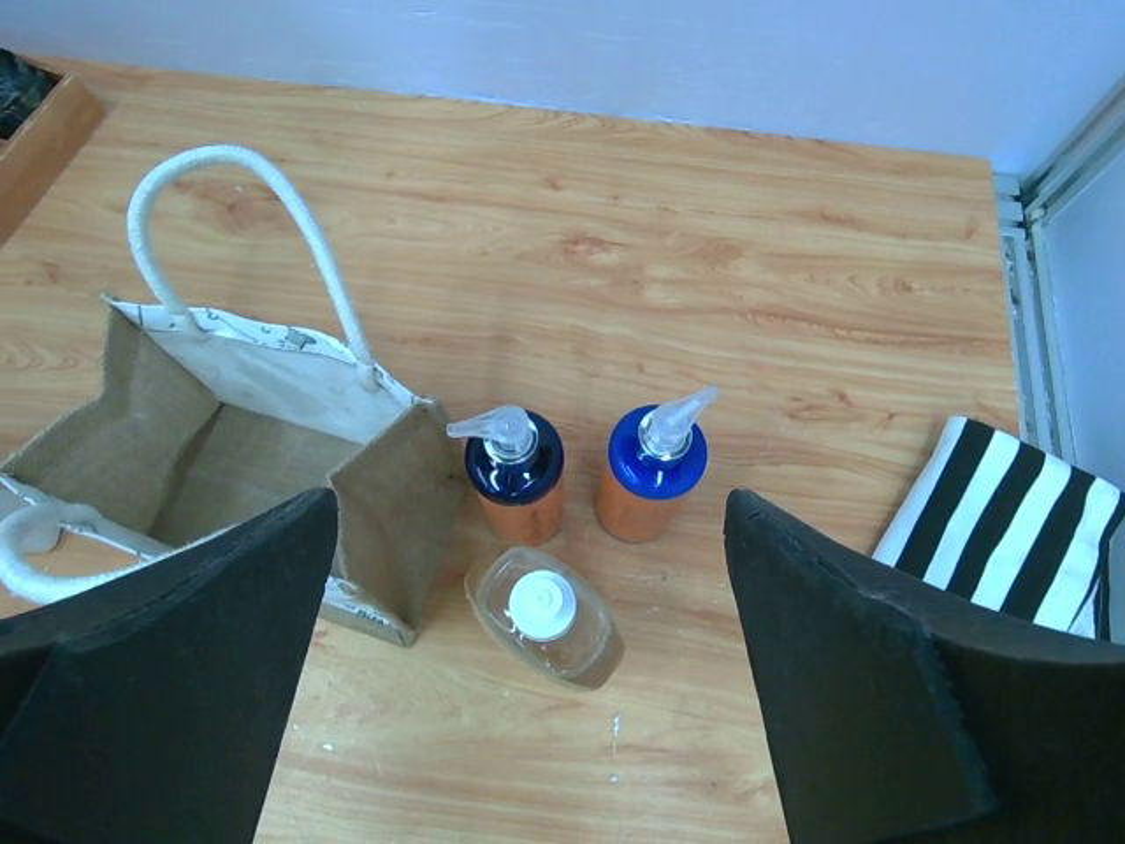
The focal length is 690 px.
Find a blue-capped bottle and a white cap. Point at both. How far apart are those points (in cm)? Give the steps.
Blue-capped bottle: pixel (658, 443), depth ≈ 35.2 cm
White cap: pixel (540, 602), depth ≈ 30.2 cm
Difference across the image ≈ 9.0 cm
Depth difference = 35.2 - 30.2 = 5.0 cm
Straight-line distance = √(difference across the image² + depth difference²) = √(9.0² + 5.0²) = 10.3 cm
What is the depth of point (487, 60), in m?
0.608
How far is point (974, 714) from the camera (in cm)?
6.2
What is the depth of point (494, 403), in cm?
54.0
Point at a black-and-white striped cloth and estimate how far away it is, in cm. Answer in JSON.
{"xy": [1002, 526], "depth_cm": 47.8}
